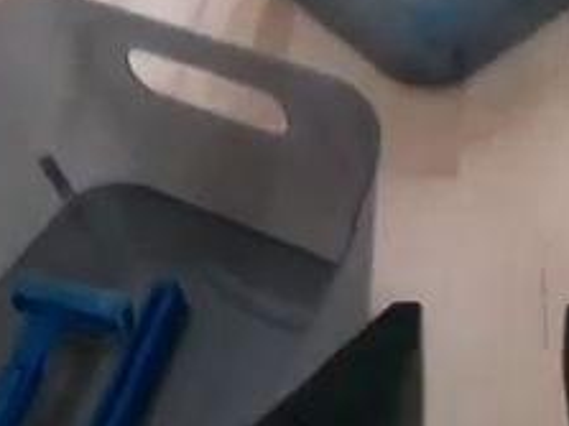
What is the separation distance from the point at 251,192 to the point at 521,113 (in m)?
0.110

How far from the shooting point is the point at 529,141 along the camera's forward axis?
302mm

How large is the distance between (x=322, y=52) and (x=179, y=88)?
9.4 cm

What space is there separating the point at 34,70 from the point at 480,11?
158mm

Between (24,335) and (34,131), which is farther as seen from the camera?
(34,131)

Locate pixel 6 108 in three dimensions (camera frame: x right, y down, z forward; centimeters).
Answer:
(-8.7, -3.4, 28.1)

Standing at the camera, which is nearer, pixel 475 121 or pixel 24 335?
pixel 24 335

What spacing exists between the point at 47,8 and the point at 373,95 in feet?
0.411

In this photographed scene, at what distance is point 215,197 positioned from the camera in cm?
29.6

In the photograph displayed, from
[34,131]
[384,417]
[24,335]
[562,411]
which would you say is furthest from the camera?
[34,131]

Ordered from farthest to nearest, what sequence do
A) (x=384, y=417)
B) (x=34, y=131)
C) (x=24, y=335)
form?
(x=34, y=131) → (x=24, y=335) → (x=384, y=417)

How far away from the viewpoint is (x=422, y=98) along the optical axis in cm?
32.3

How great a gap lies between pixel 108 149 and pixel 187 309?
0.067m

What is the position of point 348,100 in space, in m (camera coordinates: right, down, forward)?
(0.017, -0.030, 0.218)

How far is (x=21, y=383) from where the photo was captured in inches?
9.96

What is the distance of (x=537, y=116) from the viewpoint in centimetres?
30.8

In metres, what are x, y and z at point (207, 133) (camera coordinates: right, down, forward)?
(-0.023, -0.025, 0.273)

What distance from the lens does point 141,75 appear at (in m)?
0.278

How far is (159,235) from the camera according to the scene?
30.1 centimetres

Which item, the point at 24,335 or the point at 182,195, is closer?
the point at 24,335

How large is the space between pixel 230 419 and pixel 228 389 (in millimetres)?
10

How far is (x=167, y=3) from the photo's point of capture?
14.91 inches

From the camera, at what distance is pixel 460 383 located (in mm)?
251
